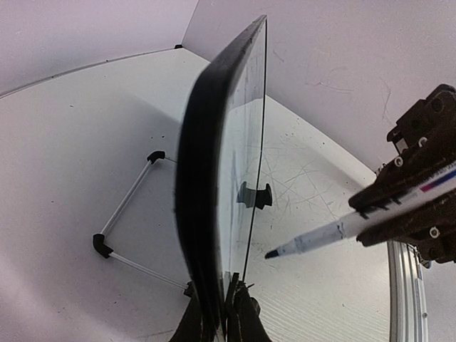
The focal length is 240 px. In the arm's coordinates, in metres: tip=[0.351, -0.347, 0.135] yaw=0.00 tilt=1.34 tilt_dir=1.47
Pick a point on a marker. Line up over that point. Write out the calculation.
Marker: at (353, 224)
Going straight down, the gripper lands at: (166, 335)
Offset right in the picture: about 0.039 m
Offset up in the picture: about 0.013 m
Picture right, in the arm's axes = (cos(yaw), sin(yaw)) = (cos(0.00), sin(0.00)) = (1.000, 0.000)
Picture up, in the arm's axes = (-sin(yaw), cos(yaw)) = (0.000, 1.000)
Move = offset right * picture right + offset up * picture up = 0.039 * (1.000, 0.000) + 0.013 * (0.000, 1.000) = (0.039, 0.013) m
New position = tip + move = (0.351, -0.347) + (0.039, 0.013) = (0.390, -0.334) m
Distance to move = sqrt(0.039^2 + 0.013^2) = 0.041 m
Lined up before the move (within 0.02 m)? 0.041 >= 0.02, so no
